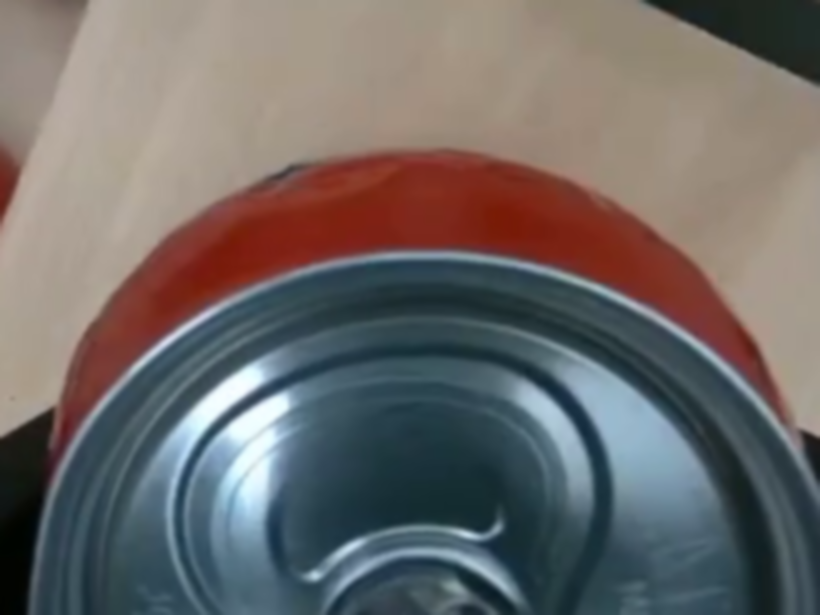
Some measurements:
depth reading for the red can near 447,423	0.065 metres
